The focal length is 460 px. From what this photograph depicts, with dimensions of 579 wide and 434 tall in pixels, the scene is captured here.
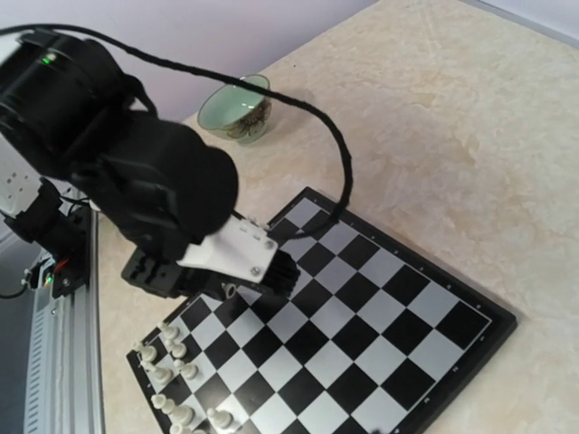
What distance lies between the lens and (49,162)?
27.3 cm

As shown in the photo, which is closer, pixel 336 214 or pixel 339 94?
pixel 336 214

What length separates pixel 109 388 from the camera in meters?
0.49

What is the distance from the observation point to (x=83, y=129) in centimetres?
28.4

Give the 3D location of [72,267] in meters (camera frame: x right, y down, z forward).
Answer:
(-0.324, 0.076, 0.664)

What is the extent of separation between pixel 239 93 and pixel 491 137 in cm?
38.2

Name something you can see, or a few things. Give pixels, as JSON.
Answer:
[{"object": "green glass bowl", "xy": [236, 107]}]

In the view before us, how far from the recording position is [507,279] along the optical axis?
36.6 cm

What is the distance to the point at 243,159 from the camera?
0.66m

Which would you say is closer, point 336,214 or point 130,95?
point 130,95

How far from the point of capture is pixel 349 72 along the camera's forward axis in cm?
68.7

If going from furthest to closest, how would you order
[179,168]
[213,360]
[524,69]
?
[524,69]
[213,360]
[179,168]

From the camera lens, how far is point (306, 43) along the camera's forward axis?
87.1cm

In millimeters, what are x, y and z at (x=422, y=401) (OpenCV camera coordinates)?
(101, 137, 320)

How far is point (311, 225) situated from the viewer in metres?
0.49

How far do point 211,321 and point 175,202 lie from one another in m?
0.23

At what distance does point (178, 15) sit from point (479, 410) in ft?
2.45

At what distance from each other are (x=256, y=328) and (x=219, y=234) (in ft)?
0.41
